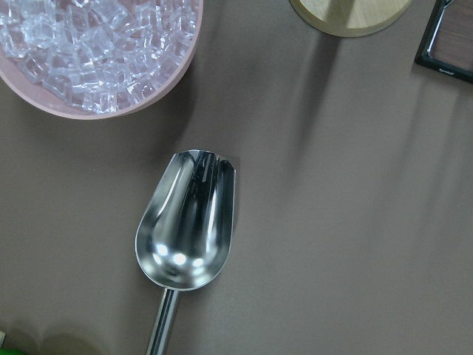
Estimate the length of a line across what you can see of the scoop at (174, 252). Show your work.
Real size ≈ 9.5 cm
Edge pixels: (135, 245), (225, 261)
Size in pixels = √((225 - 135)² + (261 - 245)²) = 91 px
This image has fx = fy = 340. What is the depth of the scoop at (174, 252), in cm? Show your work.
Distance from the camera = focal length × real size / size in pixels = 340 × 9.5 / 91 = 35.5 cm
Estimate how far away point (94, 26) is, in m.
0.334
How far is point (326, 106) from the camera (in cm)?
38.3
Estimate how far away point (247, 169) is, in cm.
38.8
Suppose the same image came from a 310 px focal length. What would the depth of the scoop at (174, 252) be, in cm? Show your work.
Distance from the camera = focal length × real size / size in pixels = 310 × 9.5 / 91 = 32.4 cm
